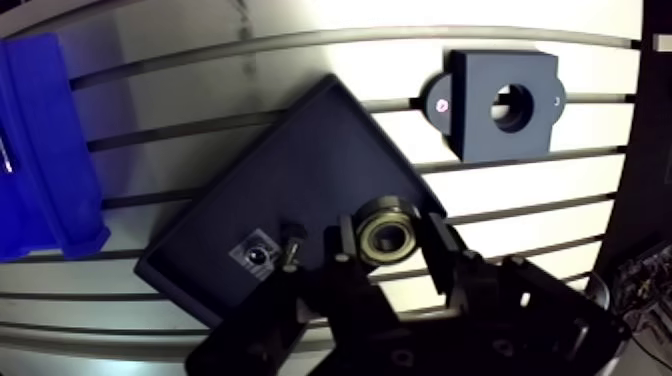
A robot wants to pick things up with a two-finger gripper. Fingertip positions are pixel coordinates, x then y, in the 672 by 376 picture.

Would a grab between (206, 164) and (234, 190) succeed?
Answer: Yes

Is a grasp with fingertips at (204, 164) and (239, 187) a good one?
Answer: Yes

